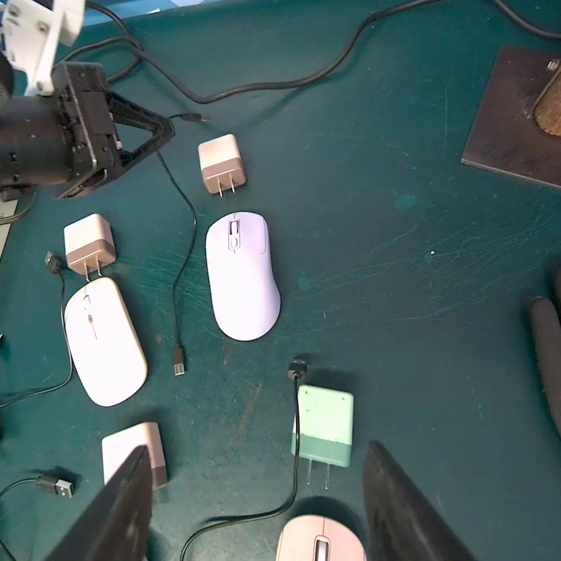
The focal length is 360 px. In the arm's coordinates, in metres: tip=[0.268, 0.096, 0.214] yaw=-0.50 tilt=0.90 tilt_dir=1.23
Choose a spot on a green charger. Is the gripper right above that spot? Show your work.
Green charger: at (322, 427)
Where the gripper would land: (295, 458)
Gap right in the picture ~ 0.019 m
Gap up in the picture ~ 0.019 m
Picture right, in the arm's axes = (cos(yaw), sin(yaw)) = (cos(-0.50), sin(-0.50)) = (0.878, -0.479)
Picture up, in the arm's axes = (-sin(yaw), cos(yaw)) = (0.479, 0.878)
Move = gap right * picture right + gap up * picture up = 0.019 * (0.878, -0.479) + 0.019 * (0.479, 0.878) = (0.026, 0.008) m
Target = tip + move = (0.268, 0.096) + (0.026, 0.008) = (0.294, 0.104) m
Distance to move = sqrt(0.026**2 + 0.008**2) = 0.027 m
Lined up (within 0.02 m)? 0.027 >= 0.02, so no
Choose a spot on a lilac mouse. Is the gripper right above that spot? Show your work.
Lilac mouse: at (242, 277)
Where the gripper would land: (295, 458)
Gap right in the picture ~ -0.040 m
Gap up in the picture ~ 0.130 m
Picture right, in the arm's axes = (cos(yaw), sin(yaw)) = (cos(-0.50), sin(-0.50)) = (0.878, -0.479)
Picture up, in the arm's axes = (-sin(yaw), cos(yaw)) = (0.479, 0.878)
Move = gap right * picture right + gap up * picture up = -0.040 * (0.878, -0.479) + 0.130 * (0.479, 0.878) = (0.027, 0.133) m
Target = tip + move = (0.268, 0.096) + (0.027, 0.133) = (0.295, 0.229) m
Distance to move = sqrt(0.027**2 + 0.133**2) = 0.136 m
Lined up (within 0.02 m)? 0.136 >= 0.02, so no
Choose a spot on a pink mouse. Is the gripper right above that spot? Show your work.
Pink mouse: at (319, 560)
Where the gripper would land: (295, 458)
Gap right in the picture ~ 0.012 m
Gap up in the picture ~ -0.056 m
Picture right, in the arm's axes = (cos(yaw), sin(yaw)) = (cos(-0.50), sin(-0.50)) = (0.878, -0.479)
Picture up, in the arm's axes = (-sin(yaw), cos(yaw)) = (0.479, 0.878)
Move = gap right * picture right + gap up * picture up = 0.012 * (0.878, -0.479) + (-0.056) * (0.479, 0.878) = (-0.016, -0.055) m
Target = tip + move = (0.268, 0.096) + (-0.016, -0.055) = (0.252, 0.041) m
Distance to move = sqrt((-0.016)**2 + (-0.055)**2) = 0.057 m
Lined up (within 0.02 m)? 0.057 >= 0.02, so no
